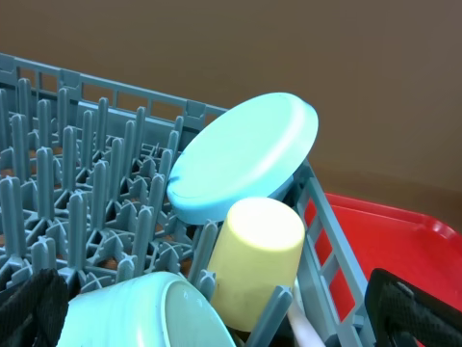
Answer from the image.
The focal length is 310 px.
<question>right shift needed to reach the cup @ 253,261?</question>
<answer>Yes</answer>
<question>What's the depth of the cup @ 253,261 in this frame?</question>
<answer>It's about 22.1 cm away.</answer>
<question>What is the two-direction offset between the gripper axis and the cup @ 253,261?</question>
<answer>Move the gripper 2.7 cm to the right and 8.1 cm down.</answer>
